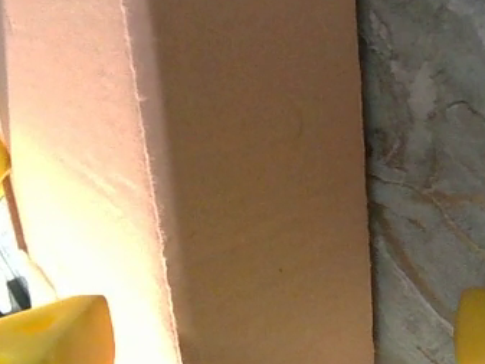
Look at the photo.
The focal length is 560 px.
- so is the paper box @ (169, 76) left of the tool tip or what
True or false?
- True.
